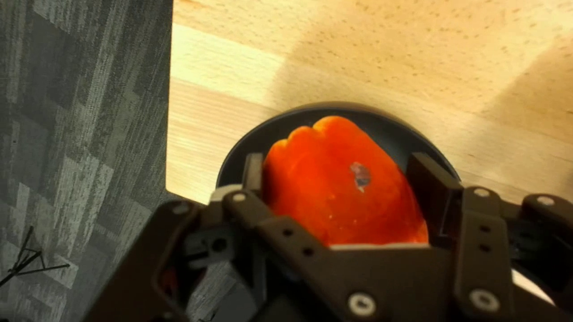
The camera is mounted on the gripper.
[INFO] the red pepper seen at (331, 192) camera distance: 13 cm
[INFO] depth at the spot at pixel (67, 185): 152 cm
[INFO] the spot at pixel (53, 239) vs the spot at pixel (69, 36) nearer: the spot at pixel (69, 36)
